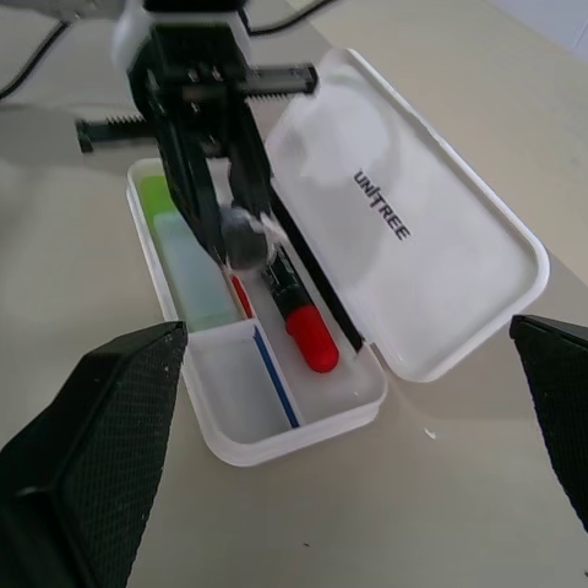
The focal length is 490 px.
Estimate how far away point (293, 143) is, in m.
0.299
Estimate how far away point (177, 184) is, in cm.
19.1
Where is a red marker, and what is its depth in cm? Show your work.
Position in the image: (304, 321)
Opposite edges: (284, 319), (312, 304)
Size in the image = sqrt((312 - 284)**2 + (319 - 304)**2) = 32 px
Real size ~ 1.6 cm
Depth = focal length * real size / size in the image = 490 * 1.6 / 32 = 24.5 cm
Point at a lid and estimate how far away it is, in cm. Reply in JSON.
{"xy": [430, 263], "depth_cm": 22.7}
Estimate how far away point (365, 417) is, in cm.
22.7
